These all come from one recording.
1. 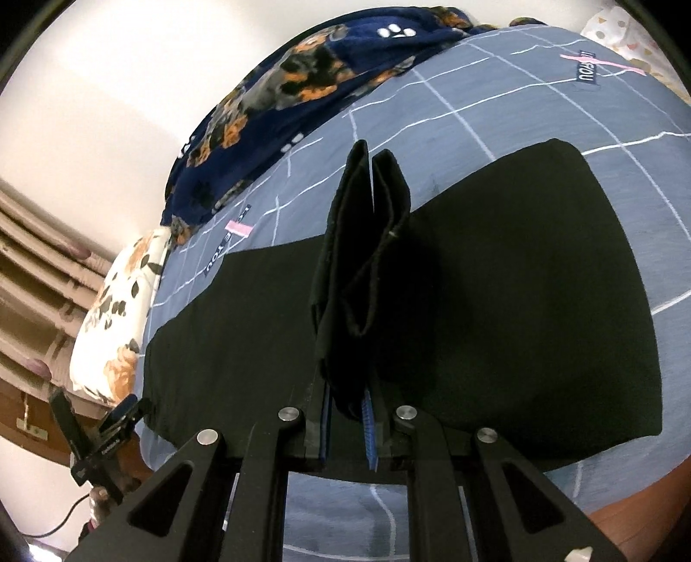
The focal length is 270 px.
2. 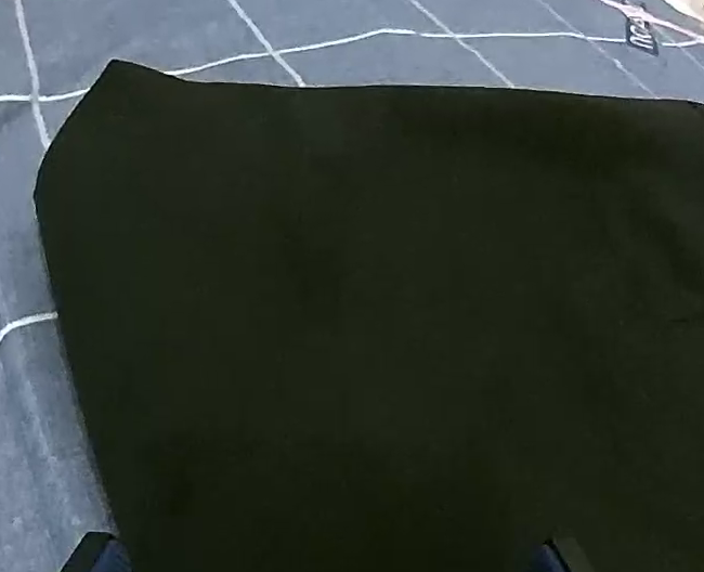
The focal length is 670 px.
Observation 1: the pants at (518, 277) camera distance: 5 inches.
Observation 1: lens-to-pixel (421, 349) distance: 5 inches.
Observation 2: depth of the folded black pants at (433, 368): 7 inches.
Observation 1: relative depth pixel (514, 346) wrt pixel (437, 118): -5 inches.
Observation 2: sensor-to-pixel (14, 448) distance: 7 inches.
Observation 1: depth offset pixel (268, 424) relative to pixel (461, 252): -3 inches.
